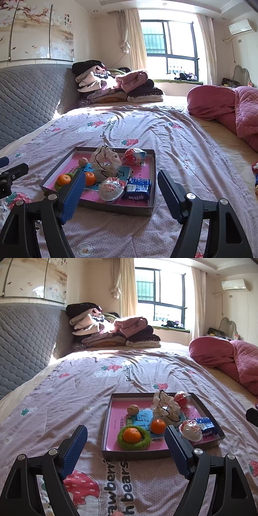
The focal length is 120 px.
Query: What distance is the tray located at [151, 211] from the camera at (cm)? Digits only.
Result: 20.0
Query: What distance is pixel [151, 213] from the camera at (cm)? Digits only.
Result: 20.2
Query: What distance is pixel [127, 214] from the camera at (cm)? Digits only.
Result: 21.1
